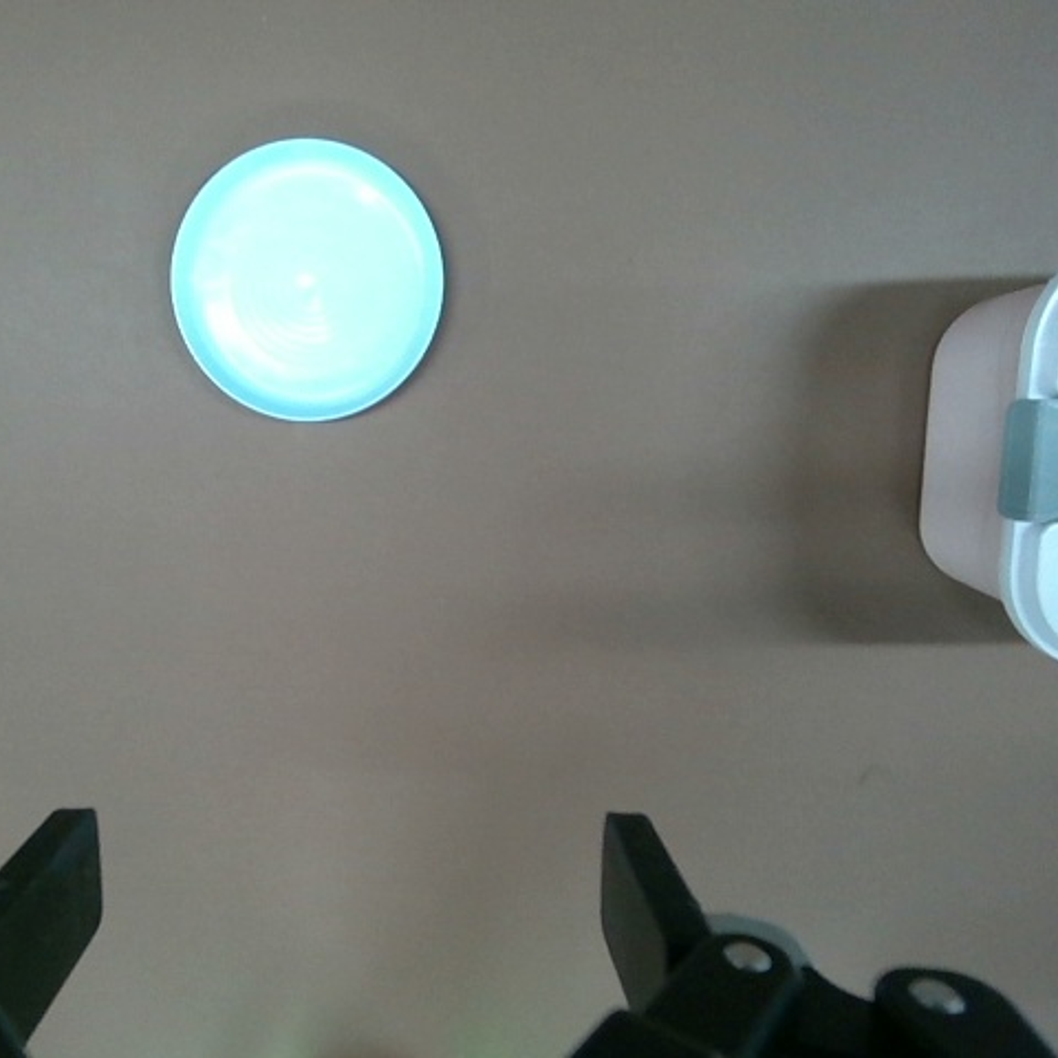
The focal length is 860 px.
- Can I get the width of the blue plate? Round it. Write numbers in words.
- seven inches
